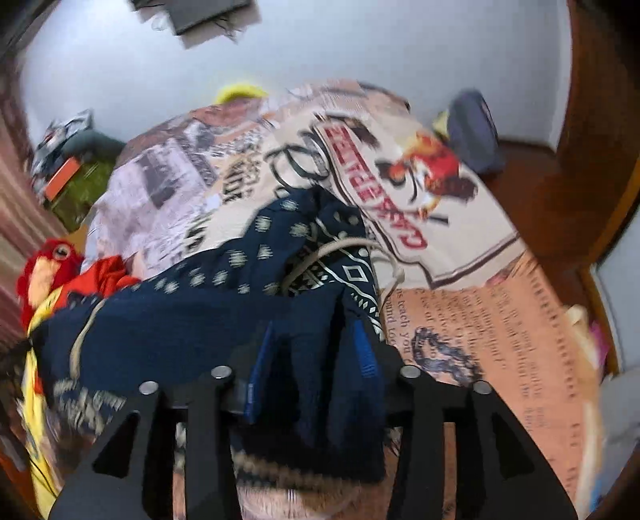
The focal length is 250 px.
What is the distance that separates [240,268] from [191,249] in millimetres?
127

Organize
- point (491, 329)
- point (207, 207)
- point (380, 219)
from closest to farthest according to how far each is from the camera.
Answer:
point (491, 329), point (380, 219), point (207, 207)

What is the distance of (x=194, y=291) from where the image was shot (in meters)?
0.17

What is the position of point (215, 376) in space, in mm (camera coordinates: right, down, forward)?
(-33, 38, 73)

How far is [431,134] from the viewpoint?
38.2 cm

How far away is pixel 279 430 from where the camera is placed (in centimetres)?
9.0

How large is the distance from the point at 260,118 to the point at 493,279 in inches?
19.98

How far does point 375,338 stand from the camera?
97mm

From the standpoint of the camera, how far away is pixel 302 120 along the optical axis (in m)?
0.37

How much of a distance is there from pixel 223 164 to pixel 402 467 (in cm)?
49.7

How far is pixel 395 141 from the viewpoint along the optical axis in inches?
13.93

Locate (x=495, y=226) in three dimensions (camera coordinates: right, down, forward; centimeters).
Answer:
(22.7, -4.6, 24.0)

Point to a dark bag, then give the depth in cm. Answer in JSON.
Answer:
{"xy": [474, 136], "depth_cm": 87.6}

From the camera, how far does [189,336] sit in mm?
149

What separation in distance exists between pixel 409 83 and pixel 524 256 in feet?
3.97

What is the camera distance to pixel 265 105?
468 millimetres

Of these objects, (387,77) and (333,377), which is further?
(387,77)
